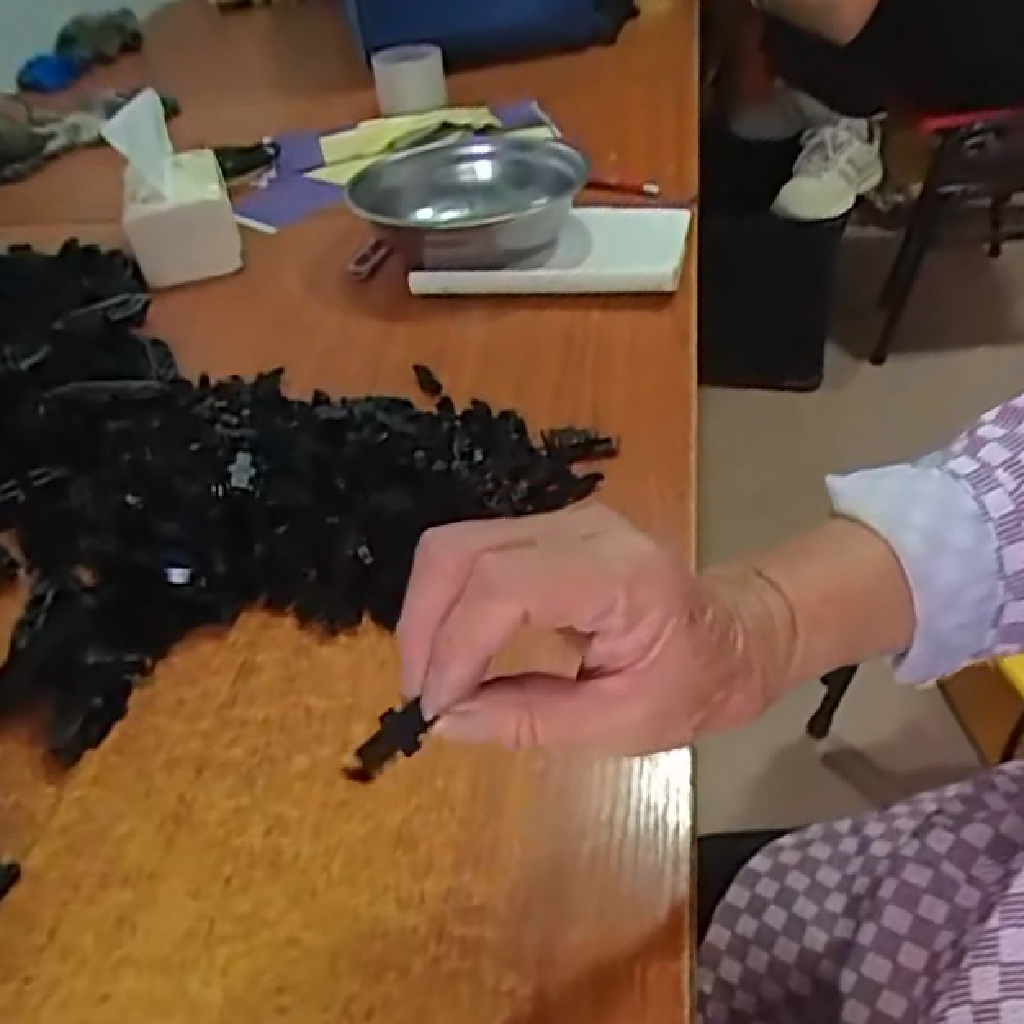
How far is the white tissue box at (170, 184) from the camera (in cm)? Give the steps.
Edges: (145, 88), (201, 281)
True span: about 18.8 cm
Span in the image = sqrt((201 - 145)^2 + (281 - 88)^2) = 201 px
Focal length: about 940 px
Distance from the camera = focal length * true span / span in the image = 940 * 18.8 / 201 = 87.9 cm
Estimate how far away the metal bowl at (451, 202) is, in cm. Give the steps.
Edges: (346, 201), (588, 175)
True span: about 21.7 cm
Span in the image = sqrt((588 - 346)^2 + (201 - 175)^2) = 243 px
Distance from the camera = focal length * true span / span in the image = 940 * 21.7 / 243 = 83.9 cm
